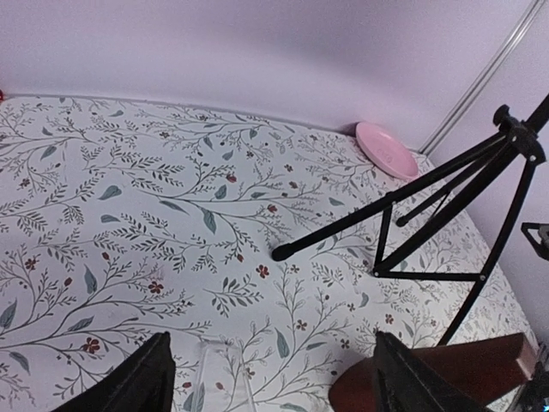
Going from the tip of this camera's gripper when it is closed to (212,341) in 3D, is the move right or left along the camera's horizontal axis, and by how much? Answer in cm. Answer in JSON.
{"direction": "left", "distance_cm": 6.0}

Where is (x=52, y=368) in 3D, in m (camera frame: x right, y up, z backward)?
(-0.193, -0.146, -0.178)

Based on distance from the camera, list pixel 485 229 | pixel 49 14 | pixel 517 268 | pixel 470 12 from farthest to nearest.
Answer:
pixel 485 229, pixel 517 268, pixel 470 12, pixel 49 14

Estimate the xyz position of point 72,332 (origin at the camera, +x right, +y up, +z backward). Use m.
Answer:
(-0.184, -0.120, -0.208)

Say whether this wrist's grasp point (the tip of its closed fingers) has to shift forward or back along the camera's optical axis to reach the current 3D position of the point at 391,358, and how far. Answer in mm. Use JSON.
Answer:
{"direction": "back", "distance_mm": 17}

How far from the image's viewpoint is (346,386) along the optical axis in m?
0.257

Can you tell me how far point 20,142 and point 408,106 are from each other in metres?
0.864

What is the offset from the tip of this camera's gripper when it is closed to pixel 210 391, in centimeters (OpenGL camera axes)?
(-5.8, -12.5, -13.6)

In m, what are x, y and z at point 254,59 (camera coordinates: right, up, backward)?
(-0.033, 0.261, -0.494)

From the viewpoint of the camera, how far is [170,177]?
37.8 cm

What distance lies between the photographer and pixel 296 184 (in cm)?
47.7

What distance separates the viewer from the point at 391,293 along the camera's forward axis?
0.406 meters

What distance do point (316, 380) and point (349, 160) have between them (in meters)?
0.455

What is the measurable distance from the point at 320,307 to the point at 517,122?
1.013ft

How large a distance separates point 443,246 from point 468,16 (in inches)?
22.65

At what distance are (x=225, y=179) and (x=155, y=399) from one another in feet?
1.170

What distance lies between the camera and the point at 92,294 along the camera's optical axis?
0.787 ft

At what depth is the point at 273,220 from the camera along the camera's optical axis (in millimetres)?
406

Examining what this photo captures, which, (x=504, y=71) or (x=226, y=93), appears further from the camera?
(x=504, y=71)

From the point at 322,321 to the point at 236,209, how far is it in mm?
184

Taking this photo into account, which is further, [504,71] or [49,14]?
[504,71]

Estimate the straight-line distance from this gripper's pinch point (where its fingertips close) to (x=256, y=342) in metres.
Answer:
0.212

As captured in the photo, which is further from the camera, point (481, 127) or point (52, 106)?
point (481, 127)

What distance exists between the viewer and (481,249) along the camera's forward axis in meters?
0.643

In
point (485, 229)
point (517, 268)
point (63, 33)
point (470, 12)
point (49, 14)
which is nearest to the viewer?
point (49, 14)

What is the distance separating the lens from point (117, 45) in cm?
38.2

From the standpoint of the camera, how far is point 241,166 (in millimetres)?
452
